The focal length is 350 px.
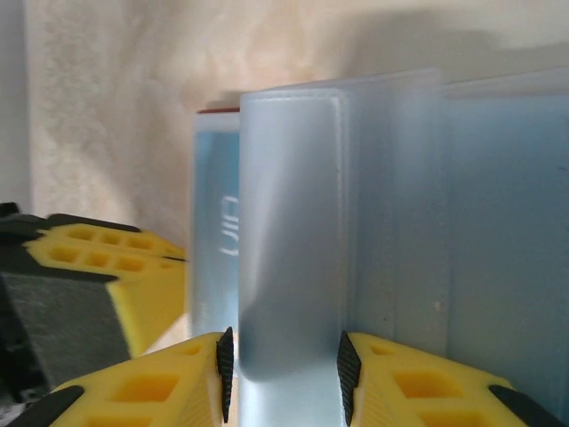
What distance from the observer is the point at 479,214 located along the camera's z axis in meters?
0.071

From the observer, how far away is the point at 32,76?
0.419m

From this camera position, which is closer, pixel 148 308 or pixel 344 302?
pixel 344 302

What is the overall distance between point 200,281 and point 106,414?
0.274 ft

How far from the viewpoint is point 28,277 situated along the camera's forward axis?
0.114 meters

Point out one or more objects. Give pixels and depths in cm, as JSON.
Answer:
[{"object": "blue card", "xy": [216, 258], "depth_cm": 13.3}]

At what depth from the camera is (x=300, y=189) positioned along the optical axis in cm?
9.3

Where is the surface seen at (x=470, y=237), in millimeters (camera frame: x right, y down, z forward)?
(39, 4, 73)

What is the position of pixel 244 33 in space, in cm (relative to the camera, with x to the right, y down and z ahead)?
(-1.5, -6.7, 12.8)

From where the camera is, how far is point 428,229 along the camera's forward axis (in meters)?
0.079

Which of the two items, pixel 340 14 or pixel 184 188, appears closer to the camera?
pixel 340 14

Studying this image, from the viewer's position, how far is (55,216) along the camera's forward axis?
157mm

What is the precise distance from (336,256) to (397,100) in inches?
1.63

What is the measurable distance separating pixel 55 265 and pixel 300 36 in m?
0.115

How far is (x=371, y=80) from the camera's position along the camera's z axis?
0.289 ft

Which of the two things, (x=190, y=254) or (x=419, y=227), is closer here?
(x=419, y=227)

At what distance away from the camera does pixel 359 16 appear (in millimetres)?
93

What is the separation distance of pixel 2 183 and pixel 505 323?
0.639 metres
